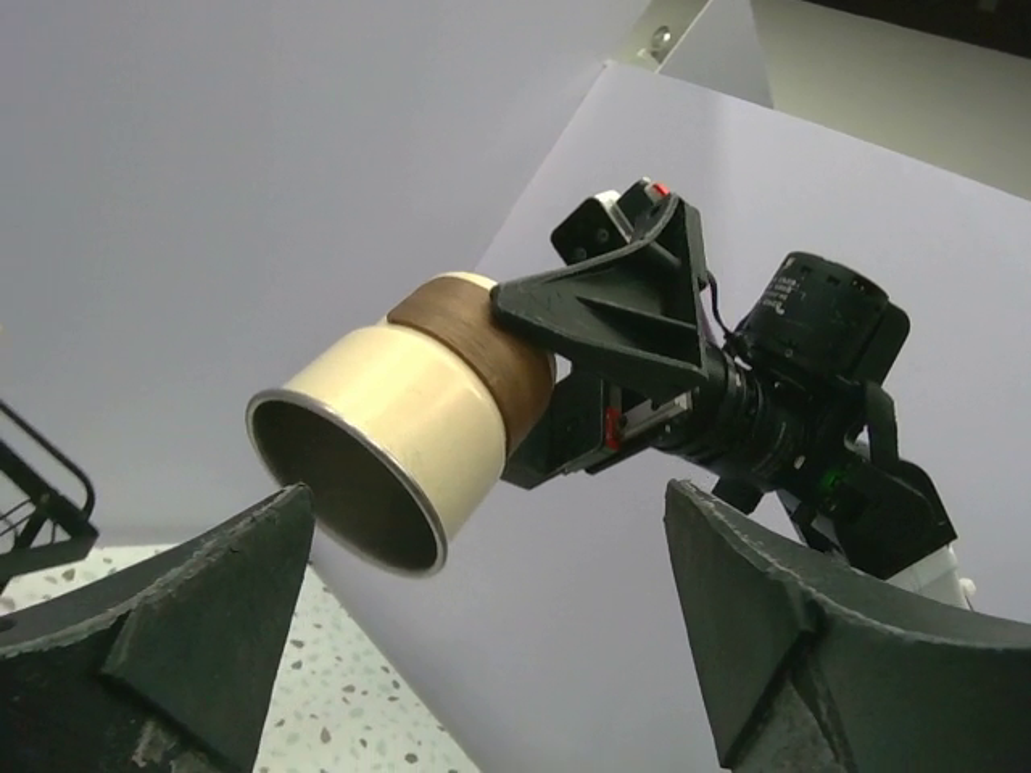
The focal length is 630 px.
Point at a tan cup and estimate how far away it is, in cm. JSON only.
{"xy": [403, 425], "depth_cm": 17.2}
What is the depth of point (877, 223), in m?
0.735
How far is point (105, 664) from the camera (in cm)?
7.3
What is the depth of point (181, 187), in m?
0.620
